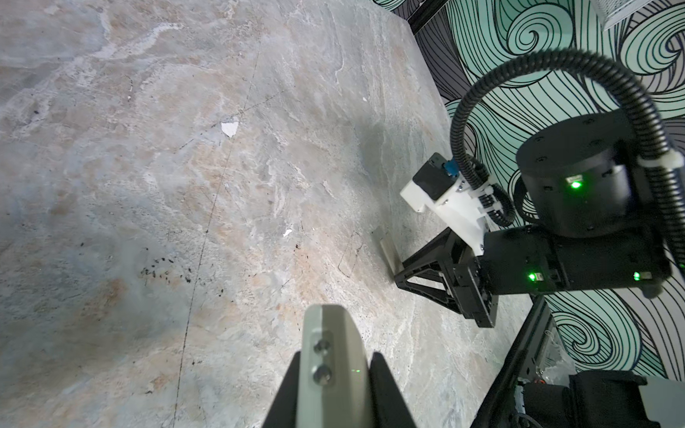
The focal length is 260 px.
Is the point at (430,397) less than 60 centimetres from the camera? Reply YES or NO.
YES
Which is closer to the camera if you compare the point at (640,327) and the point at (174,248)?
the point at (174,248)
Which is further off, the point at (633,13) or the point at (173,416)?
the point at (633,13)
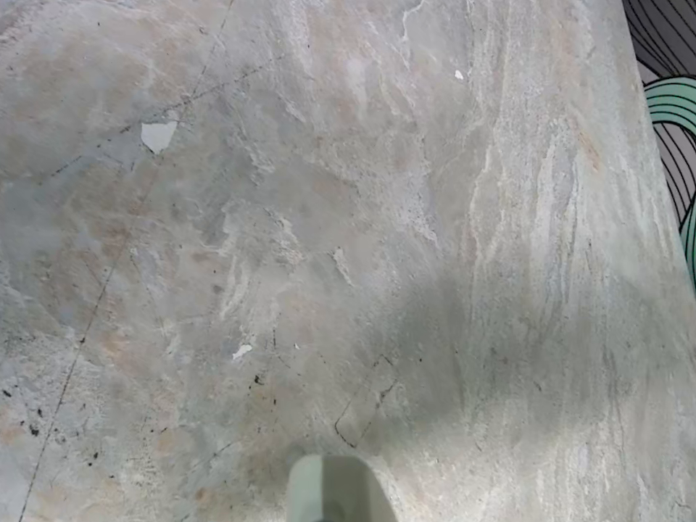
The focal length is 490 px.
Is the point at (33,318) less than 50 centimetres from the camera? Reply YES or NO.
YES
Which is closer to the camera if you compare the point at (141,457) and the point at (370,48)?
the point at (141,457)
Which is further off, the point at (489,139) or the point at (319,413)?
the point at (489,139)
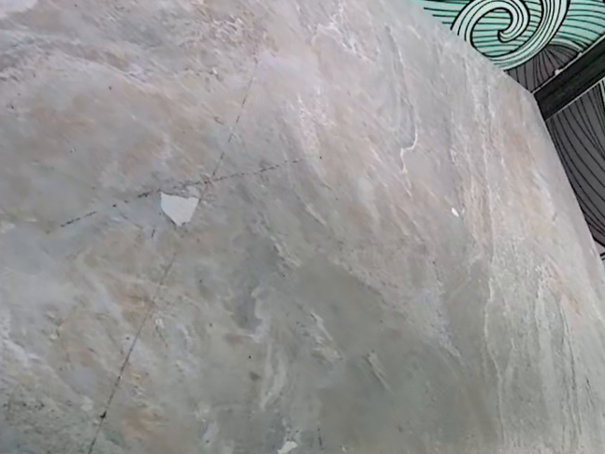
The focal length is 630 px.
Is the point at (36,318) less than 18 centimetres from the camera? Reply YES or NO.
NO
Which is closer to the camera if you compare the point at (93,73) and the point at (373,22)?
the point at (93,73)
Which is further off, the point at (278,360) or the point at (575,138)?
the point at (575,138)
